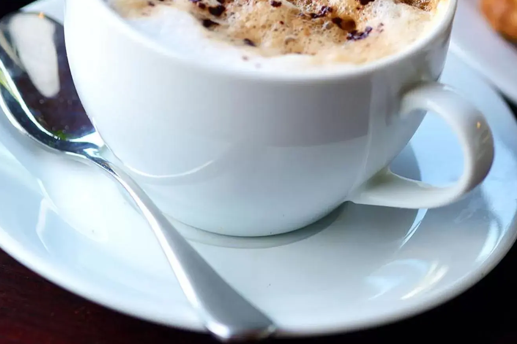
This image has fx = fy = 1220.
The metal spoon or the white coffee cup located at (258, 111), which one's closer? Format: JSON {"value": "white coffee cup"}
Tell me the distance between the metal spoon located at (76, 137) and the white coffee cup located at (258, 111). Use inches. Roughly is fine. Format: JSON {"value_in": 3}
